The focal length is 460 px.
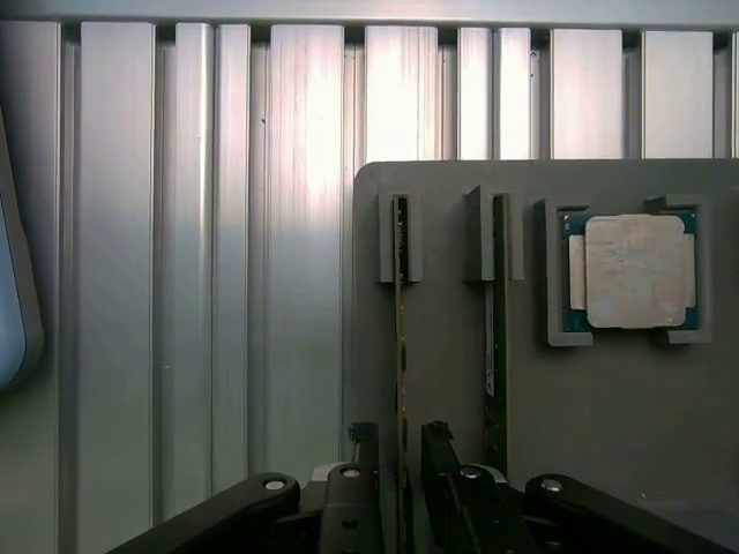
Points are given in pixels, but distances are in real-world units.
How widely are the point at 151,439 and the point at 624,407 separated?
0.195m

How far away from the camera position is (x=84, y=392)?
0.188 meters

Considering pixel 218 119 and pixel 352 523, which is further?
pixel 218 119

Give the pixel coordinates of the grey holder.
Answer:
[577, 439]

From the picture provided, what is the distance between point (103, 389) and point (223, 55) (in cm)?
14.9

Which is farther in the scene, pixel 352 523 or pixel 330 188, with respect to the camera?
pixel 330 188

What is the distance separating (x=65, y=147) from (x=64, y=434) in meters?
0.121

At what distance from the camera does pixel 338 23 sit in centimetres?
19.4

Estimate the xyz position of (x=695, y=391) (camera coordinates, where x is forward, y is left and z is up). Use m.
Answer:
(0.184, -0.134, -0.045)

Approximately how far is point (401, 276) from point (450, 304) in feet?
0.097

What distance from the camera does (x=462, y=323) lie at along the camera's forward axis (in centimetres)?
18.3

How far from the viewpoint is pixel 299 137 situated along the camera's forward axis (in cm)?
19.2

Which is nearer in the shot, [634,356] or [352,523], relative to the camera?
[352,523]

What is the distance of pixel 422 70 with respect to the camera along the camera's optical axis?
0.632ft

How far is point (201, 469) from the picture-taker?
18.9 centimetres

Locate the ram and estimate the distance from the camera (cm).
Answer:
(400, 334), 16.8 cm

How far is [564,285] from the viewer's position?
0.572ft

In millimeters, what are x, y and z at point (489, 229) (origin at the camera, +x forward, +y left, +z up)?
(163, -43, 19)

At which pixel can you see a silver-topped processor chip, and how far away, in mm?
(637, 270), 171 mm

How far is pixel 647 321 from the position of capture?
171 mm
